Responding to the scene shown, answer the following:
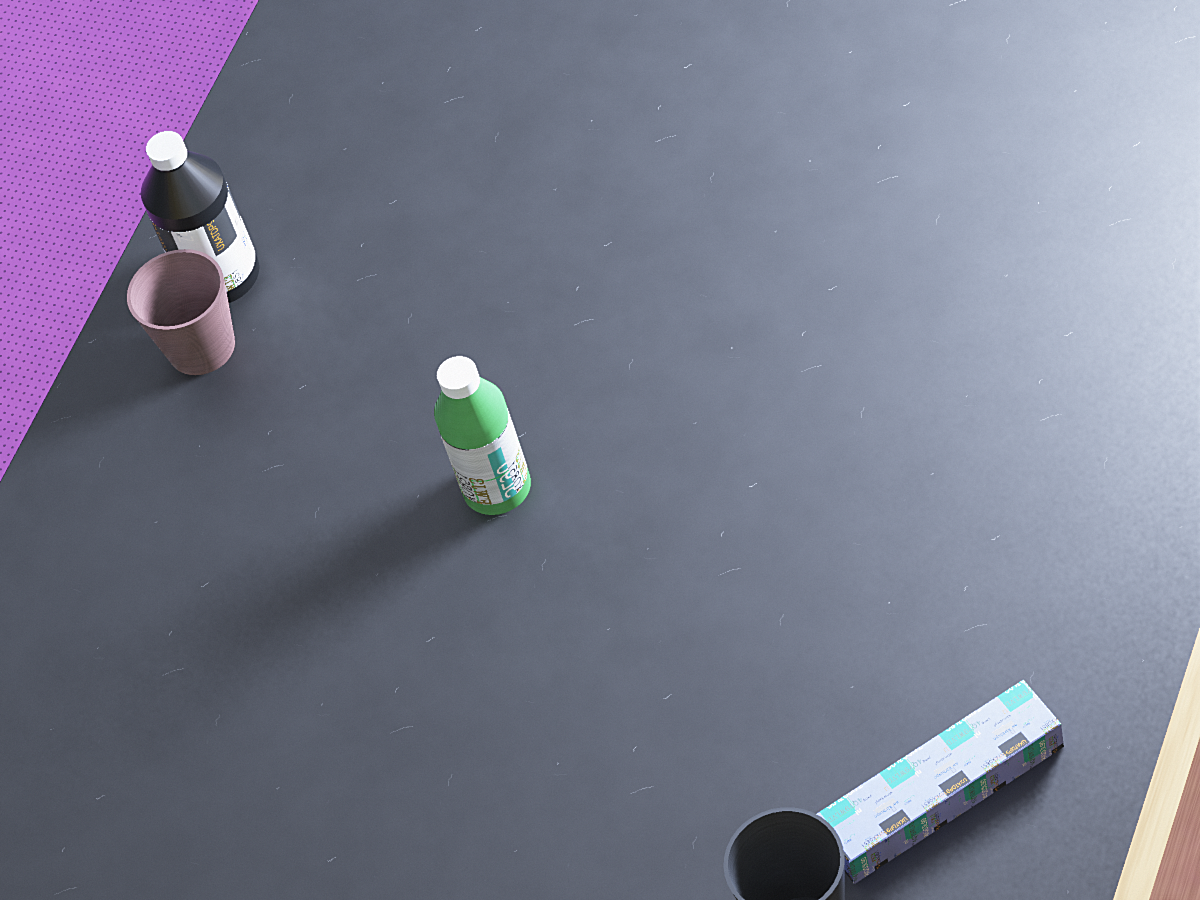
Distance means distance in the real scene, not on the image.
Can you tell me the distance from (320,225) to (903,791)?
0.764m

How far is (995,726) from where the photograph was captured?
8.050 feet

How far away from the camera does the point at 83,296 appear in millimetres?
3709

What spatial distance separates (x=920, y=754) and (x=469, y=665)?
36.7 centimetres

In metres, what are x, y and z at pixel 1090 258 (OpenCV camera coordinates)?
(0.391, -0.153, 2.718)

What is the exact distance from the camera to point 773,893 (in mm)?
2424

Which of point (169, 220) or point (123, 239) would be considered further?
point (123, 239)

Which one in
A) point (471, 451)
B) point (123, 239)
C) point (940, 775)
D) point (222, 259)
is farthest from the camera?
point (123, 239)

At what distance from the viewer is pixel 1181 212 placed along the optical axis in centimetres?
272.8

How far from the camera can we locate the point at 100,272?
3.724 metres

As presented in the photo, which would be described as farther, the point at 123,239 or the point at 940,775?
the point at 123,239

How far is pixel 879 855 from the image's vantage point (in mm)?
2431

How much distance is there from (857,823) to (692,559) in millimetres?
288

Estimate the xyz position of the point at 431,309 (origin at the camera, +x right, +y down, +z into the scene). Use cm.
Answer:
(-13.9, -11.6, 280.3)

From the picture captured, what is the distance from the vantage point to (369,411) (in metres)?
2.755

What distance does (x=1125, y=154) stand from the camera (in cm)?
277.1

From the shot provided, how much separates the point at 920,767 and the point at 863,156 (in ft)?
1.966

